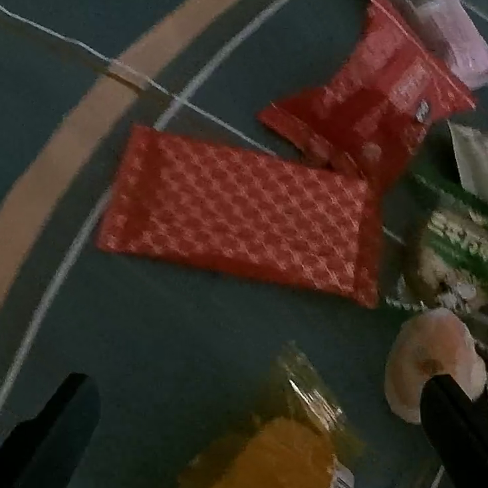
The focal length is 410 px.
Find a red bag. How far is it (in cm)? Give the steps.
Location: (220, 208)
Edge pixels: (113, 186), (380, 243)
Size in pixels = sqrt((380 - 113)^2 + (243 - 186)^2) = 273 px
Real size: about 11.8 cm
Depth = focal length * real size / size in pixels = 410 * 11.8 / 273 = 17.7 cm
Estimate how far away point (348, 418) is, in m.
0.165
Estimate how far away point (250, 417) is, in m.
0.160
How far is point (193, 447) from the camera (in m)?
0.154
